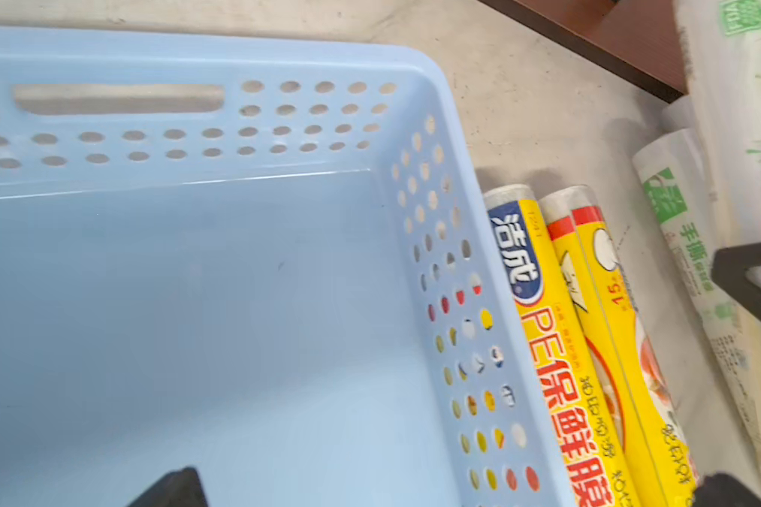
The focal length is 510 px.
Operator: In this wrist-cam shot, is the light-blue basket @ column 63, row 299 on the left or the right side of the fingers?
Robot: left
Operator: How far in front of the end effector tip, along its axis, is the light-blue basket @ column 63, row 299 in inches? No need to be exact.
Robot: 4
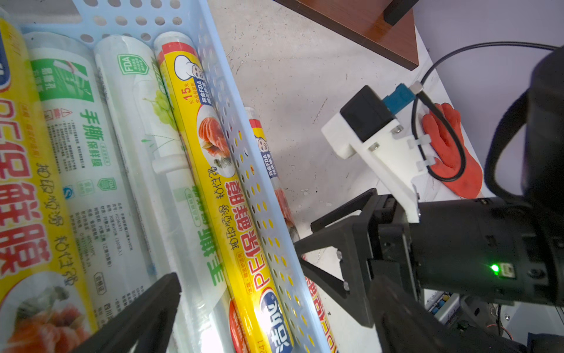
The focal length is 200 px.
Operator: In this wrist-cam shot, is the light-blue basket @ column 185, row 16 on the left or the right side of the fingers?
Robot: left
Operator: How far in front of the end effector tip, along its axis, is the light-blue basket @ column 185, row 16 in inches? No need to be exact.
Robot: 6
